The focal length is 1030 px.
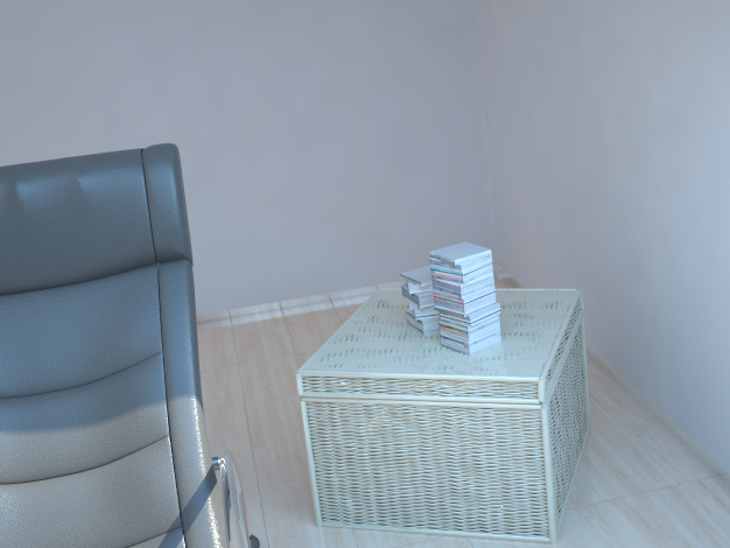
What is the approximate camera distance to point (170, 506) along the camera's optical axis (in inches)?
92.7

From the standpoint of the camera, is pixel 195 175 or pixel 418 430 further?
pixel 195 175

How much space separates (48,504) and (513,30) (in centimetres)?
292

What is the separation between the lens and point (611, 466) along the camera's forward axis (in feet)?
10.8

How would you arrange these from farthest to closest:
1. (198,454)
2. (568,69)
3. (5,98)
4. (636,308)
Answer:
(5,98)
(568,69)
(636,308)
(198,454)

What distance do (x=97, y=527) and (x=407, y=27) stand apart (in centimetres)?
320

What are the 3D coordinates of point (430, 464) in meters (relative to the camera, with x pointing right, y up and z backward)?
(0.19, -0.55, -3.01)

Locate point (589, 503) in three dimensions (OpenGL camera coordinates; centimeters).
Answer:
(68, -69, -312)

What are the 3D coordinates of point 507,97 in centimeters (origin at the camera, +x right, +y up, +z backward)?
(65, 81, -468)

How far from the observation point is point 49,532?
7.70ft

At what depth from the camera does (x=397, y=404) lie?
297 cm

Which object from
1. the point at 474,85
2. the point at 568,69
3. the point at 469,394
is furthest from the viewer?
the point at 474,85

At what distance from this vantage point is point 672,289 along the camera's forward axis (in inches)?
129

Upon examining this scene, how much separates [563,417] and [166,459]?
1.30 metres

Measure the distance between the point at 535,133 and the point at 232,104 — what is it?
1457 mm

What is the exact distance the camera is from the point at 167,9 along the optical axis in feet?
15.5

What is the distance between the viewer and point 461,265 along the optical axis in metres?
2.93

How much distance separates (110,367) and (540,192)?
2.45 m

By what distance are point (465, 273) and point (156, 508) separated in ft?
3.56

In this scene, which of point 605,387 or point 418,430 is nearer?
point 418,430

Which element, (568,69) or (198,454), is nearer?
(198,454)

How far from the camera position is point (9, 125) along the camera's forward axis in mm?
4739

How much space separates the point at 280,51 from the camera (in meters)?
4.85
